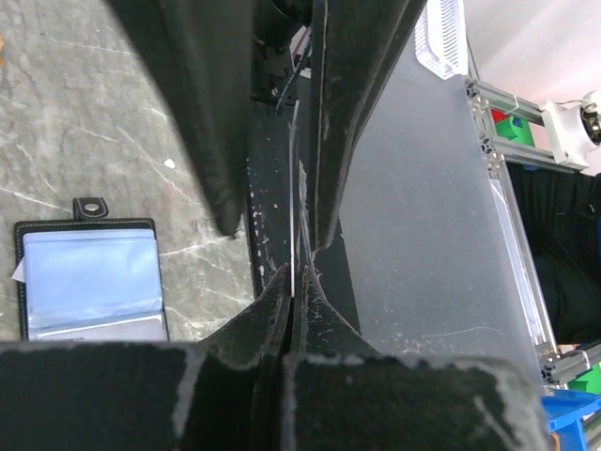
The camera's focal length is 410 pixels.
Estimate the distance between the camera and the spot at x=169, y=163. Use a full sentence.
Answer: The z-distance from the camera to the spot at x=169, y=163 is 40.1 cm.
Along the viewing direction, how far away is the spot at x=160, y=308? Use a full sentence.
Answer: The estimated depth of the spot at x=160, y=308 from the camera is 35.2 cm.
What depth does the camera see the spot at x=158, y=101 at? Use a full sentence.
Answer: The image puts the spot at x=158, y=101 at a depth of 41.2 cm.
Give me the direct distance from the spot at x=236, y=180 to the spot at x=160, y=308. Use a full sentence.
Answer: The vector from the spot at x=236, y=180 to the spot at x=160, y=308 has a length of 28.3 cm.
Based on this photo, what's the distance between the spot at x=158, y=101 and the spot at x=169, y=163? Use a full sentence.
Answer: Going straight from the spot at x=158, y=101 to the spot at x=169, y=163 covers 6.7 cm.
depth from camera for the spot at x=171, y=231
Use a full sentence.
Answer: The z-distance from the camera to the spot at x=171, y=231 is 38.3 cm.
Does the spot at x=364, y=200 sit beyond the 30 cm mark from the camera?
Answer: Yes.
